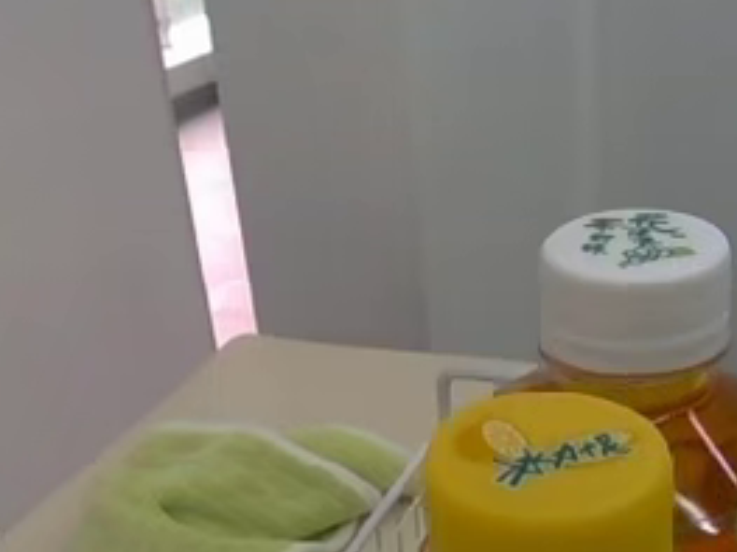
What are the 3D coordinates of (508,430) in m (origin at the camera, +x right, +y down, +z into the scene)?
(0.017, 0.019, 0.138)

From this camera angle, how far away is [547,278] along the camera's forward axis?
18.6 centimetres

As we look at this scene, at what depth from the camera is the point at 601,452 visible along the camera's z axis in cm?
13.1

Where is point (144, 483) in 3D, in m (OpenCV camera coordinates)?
(-0.119, 0.110, 0.571)

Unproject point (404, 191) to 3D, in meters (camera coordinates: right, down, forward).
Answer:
(0.028, -0.065, 0.919)

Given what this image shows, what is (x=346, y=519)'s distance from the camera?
0.540 meters

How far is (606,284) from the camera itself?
0.178 metres

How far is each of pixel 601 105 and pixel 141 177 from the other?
13.89 inches

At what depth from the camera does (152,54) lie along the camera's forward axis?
882 mm

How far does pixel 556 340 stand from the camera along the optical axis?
7.35 inches

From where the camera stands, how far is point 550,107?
0.863 meters

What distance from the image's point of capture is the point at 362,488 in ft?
1.780

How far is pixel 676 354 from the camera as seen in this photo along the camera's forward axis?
0.590 ft
